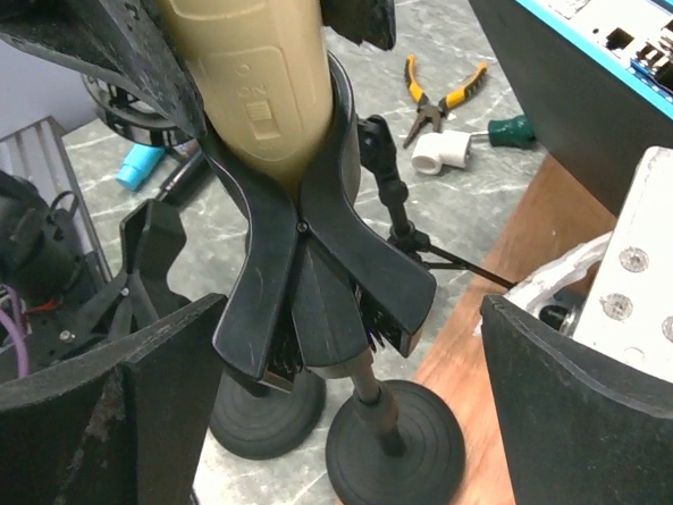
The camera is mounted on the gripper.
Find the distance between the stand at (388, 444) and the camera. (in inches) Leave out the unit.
14.5

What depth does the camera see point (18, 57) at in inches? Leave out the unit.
26.0

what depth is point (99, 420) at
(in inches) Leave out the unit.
3.4

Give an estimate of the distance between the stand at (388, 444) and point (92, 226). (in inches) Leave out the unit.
17.5

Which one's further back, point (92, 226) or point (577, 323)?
point (92, 226)

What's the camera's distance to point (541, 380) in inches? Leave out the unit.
3.8

